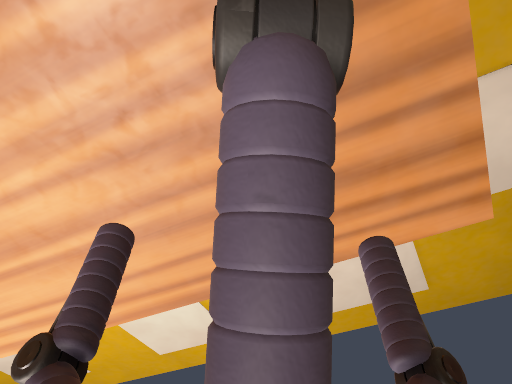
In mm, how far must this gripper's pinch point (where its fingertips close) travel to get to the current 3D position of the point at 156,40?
206

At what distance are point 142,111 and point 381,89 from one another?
201 mm

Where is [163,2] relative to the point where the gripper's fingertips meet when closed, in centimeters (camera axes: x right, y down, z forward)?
(-6.4, -13.0, 14.0)

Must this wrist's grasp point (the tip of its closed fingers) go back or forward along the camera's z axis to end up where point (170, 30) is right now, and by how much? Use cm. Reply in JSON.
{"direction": "forward", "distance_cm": 15.2}

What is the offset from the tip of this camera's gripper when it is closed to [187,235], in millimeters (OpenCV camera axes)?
(-76, 53, 303)

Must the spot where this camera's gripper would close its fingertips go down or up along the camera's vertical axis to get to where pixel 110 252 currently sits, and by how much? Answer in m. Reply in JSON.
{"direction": "down", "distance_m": 0.025}

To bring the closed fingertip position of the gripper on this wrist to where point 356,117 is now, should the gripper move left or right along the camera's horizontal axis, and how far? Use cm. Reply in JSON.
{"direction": "right", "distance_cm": 8.8}

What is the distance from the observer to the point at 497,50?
1227 millimetres

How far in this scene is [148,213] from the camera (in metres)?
0.411

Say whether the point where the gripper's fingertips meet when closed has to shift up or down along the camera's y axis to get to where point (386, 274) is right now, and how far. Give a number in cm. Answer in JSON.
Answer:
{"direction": "down", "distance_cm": 3.3}

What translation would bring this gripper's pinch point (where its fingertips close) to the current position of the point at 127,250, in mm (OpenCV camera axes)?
(-45, 25, 8)

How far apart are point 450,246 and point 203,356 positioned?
5.764ft

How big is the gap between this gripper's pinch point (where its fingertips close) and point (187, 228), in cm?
30.8

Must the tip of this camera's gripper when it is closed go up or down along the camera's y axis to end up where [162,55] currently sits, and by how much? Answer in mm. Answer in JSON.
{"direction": "up", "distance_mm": 101}

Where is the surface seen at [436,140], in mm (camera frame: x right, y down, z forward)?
(163, -47, 347)

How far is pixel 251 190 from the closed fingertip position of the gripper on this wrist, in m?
0.092

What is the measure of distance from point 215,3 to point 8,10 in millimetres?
149

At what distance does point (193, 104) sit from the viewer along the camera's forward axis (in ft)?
1.062

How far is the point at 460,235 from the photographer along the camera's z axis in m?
1.813

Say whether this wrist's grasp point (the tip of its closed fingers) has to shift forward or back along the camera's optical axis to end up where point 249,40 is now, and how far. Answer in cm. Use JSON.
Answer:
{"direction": "back", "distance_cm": 8.7}
